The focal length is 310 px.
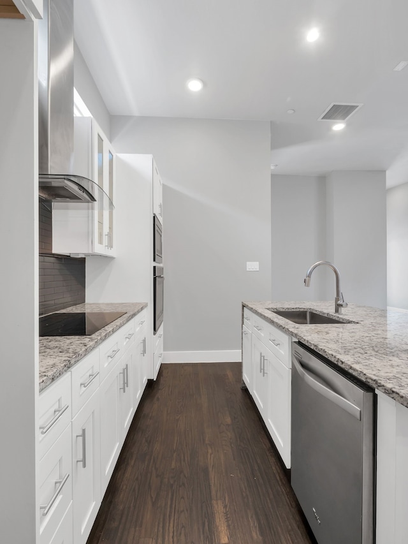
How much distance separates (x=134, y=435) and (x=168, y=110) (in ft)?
10.8

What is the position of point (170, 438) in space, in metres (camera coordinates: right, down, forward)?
(-0.22, 1.10, 2.03)

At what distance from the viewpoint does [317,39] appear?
7.94 ft

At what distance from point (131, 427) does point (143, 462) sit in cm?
42

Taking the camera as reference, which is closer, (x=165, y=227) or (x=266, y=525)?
(x=266, y=525)

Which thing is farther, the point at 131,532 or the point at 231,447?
the point at 231,447

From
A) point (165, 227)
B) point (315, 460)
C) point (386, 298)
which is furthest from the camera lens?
point (386, 298)

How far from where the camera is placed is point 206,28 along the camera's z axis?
2320 mm

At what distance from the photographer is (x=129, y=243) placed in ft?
9.45

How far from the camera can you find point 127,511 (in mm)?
1412

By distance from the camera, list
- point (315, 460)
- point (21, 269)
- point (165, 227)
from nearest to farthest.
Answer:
point (21, 269) < point (315, 460) < point (165, 227)

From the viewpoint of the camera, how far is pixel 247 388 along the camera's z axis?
2789mm

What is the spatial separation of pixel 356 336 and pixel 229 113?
313cm

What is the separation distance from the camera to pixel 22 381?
72 centimetres

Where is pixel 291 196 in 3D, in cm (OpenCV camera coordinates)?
(174, -151, 612)

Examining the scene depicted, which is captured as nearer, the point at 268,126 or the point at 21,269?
the point at 21,269

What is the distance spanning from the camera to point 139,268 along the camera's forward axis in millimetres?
2875

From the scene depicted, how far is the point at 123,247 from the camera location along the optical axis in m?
2.87

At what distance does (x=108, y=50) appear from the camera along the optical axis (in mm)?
2568

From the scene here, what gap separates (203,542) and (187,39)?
3177 millimetres

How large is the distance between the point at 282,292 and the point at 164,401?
401cm

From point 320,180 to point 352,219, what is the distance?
1.03 m

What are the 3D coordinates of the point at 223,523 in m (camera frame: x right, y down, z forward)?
(0.08, 1.10, 1.34)
